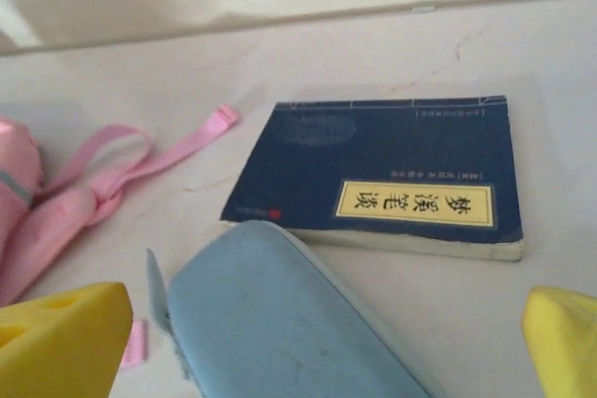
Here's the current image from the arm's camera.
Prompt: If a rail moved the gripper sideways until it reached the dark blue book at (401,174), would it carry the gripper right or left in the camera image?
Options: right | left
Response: right

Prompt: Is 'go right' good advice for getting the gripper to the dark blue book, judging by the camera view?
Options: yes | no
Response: yes

